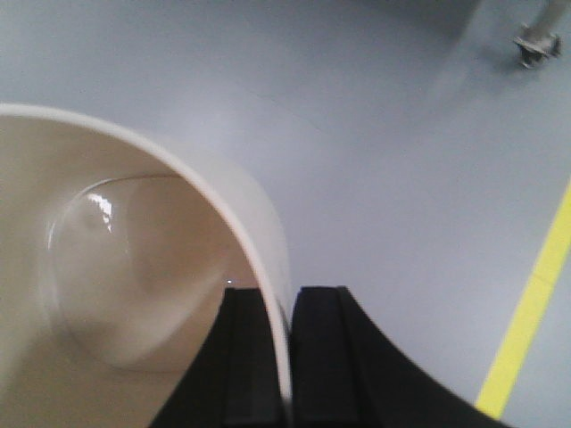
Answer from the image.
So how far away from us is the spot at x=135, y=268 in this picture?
8 inches
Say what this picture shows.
A round, open white container is seen up close beside a dark gripper, with a plain grey surface behind them.
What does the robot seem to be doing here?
It seems to be handling a round, open white container with its dark gripper.
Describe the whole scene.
A pale, cup-shaped container with a round rim fills much of the left side, next to a dark gripper at the bottom edge. Behind them is a smooth grey surface with a yellow stripe on the right. A blurry metallic fitting is visible in the top right corner.
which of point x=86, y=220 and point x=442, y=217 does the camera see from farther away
point x=442, y=217
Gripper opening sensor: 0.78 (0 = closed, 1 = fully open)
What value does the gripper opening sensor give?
0.78
